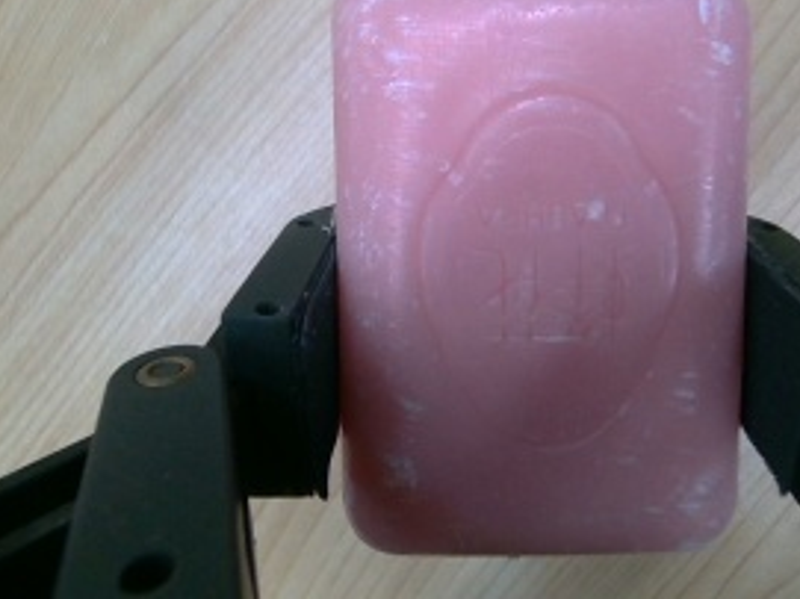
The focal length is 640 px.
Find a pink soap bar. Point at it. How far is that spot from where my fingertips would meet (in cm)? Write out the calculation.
Where the fingertips would meet: pixel (520, 256), depth: about 11.2 cm
Pink soap bar: pixel (544, 75), depth: about 6.5 cm
Forward = object depth - fingertip depth = 6.5 - 11.2 = -4.7 cm
Right of the fingertips: about -0.2 cm
Down from the fingertips: about -1.9 cm
Distance = sqrt(forward^2 + right^2 + down^2) = sqrt((-4.7)^2 + (-0.2)^2 + (-1.9)^2) = 5.1 cm
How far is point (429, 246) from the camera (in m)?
0.066
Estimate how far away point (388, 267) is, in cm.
6.7
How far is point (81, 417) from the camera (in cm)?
17.5
